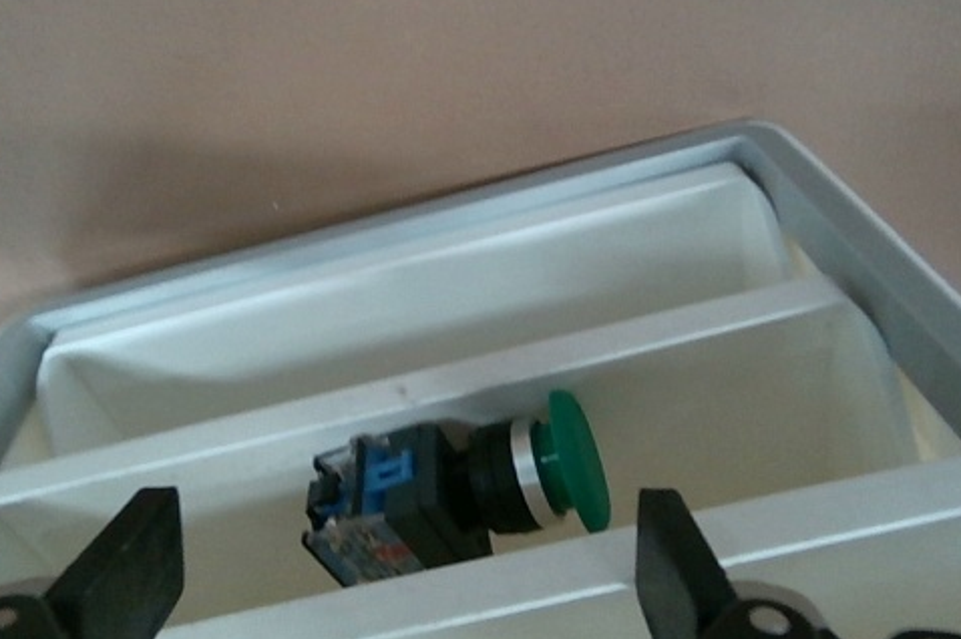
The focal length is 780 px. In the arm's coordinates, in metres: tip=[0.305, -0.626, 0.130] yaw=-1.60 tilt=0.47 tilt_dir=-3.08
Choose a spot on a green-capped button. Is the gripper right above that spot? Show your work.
Green-capped button: at (461, 481)
Spot straight below the gripper: (410, 244)
Gap right in the image: about 0.013 m
Gap up in the image: about -0.020 m
Image right, in the arm's axes = (cos(yaw), sin(yaw)) = (cos(-1.60), sin(-1.60)) = (-0.029, -1.000)
Image up, in the arm's axes = (-sin(yaw), cos(yaw)) = (1.000, -0.029)
Move = gap right * image right + gap up * image up = 0.013 * (-0.029, -1.000) + (-0.020) * (1.000, -0.029) = (-0.020, -0.012) m
New position = tip + move = (0.305, -0.626) + (-0.020, -0.012) = (0.285, -0.638) m
Length of the move = sqrt((-0.020)^2 + (-0.012)^2) = 0.023 m
Lined up (within 0.02 m)? 0.023 >= 0.02, so no
